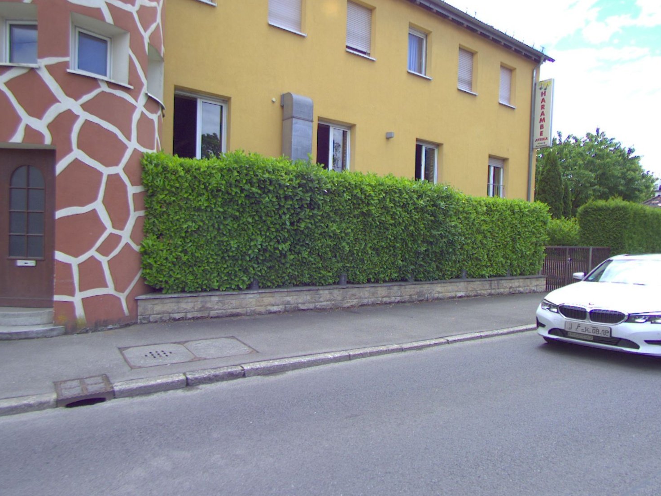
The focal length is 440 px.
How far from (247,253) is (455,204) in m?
5.80

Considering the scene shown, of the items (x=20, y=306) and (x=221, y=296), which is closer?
(x=20, y=306)

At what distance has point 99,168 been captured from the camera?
5.99 metres

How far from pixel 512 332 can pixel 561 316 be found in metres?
0.90

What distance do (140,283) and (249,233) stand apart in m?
1.98

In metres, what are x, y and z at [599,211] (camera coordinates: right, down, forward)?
(9.98, -1.30, 17.37)

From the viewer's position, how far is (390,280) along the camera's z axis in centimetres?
985

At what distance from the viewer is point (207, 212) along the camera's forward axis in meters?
7.22

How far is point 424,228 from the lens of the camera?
1045cm

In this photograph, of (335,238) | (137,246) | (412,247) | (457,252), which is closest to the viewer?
(137,246)

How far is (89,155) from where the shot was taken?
5.84 m

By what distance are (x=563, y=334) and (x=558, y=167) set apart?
1855cm

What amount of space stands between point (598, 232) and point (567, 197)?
938 cm

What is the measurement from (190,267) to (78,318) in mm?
1857

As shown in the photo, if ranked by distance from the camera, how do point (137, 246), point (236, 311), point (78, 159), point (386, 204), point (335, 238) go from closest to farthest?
point (78, 159), point (137, 246), point (236, 311), point (335, 238), point (386, 204)

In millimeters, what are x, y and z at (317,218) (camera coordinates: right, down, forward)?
(-272, -553, 8573)

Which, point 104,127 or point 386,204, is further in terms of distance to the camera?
point 386,204

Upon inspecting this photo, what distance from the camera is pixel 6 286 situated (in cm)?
595

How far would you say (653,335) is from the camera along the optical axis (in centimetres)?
643

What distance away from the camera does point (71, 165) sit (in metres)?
5.75

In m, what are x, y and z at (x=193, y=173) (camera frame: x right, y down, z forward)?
(-2.26, -1.16, 7.08)

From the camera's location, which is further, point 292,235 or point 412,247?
point 412,247

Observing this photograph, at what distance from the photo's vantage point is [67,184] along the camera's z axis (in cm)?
573
